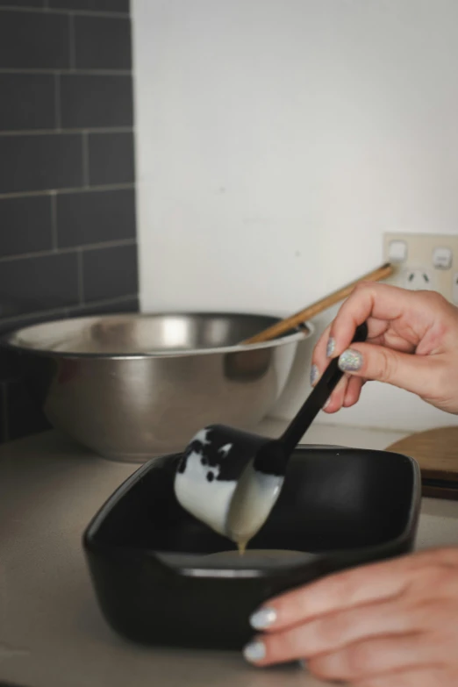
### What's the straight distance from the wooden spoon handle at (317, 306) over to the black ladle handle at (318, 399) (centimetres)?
31.4 centimetres.

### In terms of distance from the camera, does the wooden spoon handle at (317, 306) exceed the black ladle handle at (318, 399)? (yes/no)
Yes.

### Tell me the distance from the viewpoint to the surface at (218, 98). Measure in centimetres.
151.6 centimetres.

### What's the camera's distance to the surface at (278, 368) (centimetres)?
135.3 centimetres.

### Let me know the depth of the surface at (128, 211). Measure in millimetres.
1585 millimetres.

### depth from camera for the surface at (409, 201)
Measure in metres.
1.416 metres.

